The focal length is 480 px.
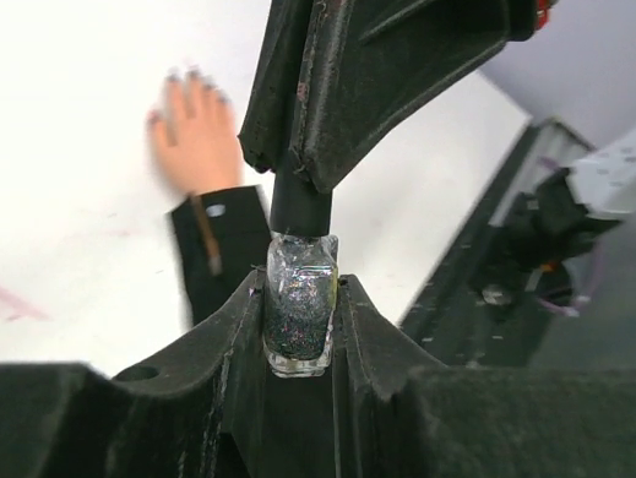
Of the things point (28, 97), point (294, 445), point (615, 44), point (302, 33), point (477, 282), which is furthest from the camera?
point (615, 44)

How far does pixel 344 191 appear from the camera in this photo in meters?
0.576

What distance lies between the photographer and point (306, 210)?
0.124 metres

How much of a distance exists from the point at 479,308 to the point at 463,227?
112 mm

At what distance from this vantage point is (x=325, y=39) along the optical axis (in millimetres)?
107

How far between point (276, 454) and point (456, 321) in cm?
27.0

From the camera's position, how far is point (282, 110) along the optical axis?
0.117 m

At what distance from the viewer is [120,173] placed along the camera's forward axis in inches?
18.88

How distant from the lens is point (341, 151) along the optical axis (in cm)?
11.7

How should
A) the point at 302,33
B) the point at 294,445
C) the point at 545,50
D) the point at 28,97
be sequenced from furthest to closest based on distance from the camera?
the point at 545,50, the point at 28,97, the point at 294,445, the point at 302,33

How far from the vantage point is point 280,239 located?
12.5cm

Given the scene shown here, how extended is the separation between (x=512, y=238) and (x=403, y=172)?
0.538 ft

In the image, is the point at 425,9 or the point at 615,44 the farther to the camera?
the point at 615,44

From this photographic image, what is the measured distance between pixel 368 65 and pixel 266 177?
17.15 inches

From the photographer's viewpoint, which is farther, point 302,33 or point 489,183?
point 489,183

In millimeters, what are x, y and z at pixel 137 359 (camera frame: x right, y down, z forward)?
(-153, 103, 413)

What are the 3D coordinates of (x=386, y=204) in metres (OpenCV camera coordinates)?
(0.085, -0.043, 0.592)

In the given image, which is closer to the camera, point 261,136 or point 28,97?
point 261,136

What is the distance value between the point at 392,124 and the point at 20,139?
0.452 metres

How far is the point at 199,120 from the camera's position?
1.665 ft

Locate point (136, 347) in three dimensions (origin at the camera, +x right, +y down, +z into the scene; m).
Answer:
(-0.156, 0.093, 0.417)

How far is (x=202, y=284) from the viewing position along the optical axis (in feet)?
1.407

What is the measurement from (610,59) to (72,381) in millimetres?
845
